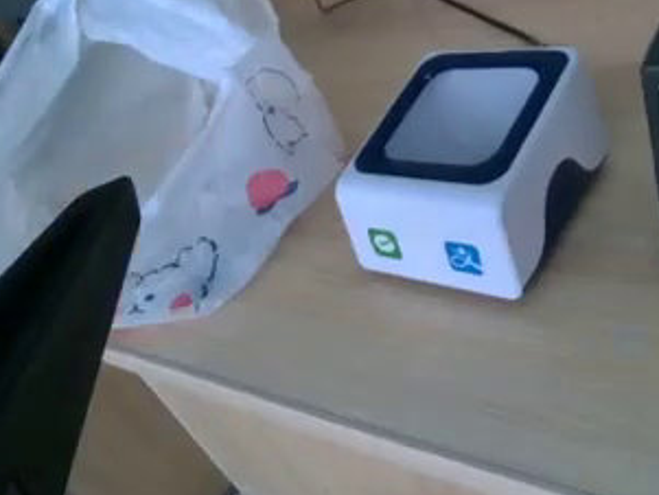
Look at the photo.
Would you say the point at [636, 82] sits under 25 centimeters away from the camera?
No.

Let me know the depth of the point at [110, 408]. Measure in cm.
Approximately 131.5 centimeters.

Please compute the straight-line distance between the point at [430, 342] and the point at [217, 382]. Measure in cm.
Approximately 11.0 centimeters.

